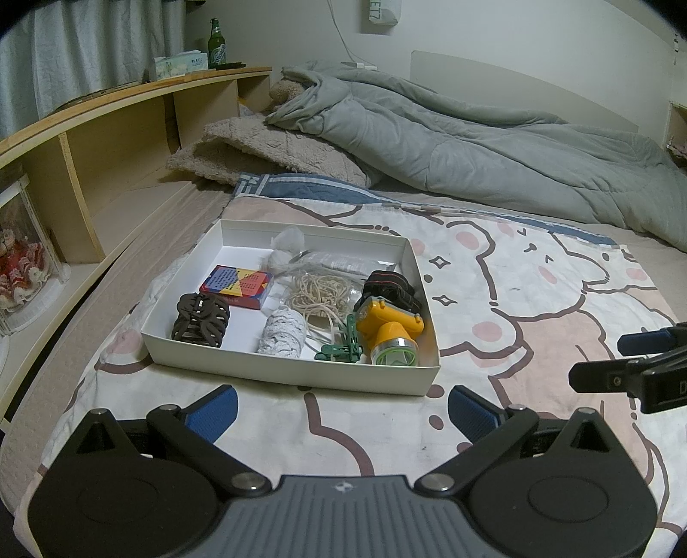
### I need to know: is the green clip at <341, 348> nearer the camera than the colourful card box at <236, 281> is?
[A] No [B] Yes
[B] Yes

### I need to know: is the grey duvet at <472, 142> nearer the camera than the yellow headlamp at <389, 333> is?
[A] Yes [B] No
[B] No

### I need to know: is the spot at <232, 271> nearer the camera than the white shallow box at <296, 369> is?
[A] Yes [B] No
[B] No

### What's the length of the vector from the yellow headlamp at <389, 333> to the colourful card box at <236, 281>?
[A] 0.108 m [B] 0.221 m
[B] 0.221 m

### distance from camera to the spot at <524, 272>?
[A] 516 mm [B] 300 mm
[A] 516 mm

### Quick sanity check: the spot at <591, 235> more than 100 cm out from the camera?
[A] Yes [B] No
[B] No

